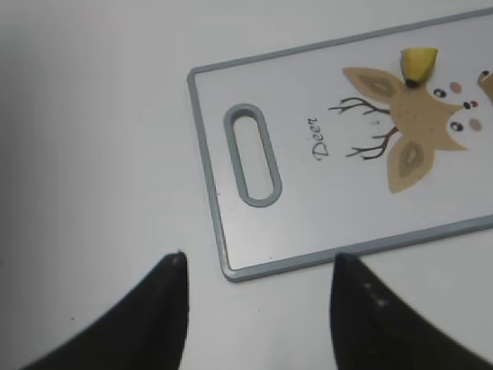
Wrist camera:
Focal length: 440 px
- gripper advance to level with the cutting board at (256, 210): 9.7 inches.
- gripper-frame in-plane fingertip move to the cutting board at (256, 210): 0.1 inches to the right, 3.8 inches down.
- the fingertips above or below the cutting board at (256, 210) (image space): Below.
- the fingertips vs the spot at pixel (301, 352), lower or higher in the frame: Higher.
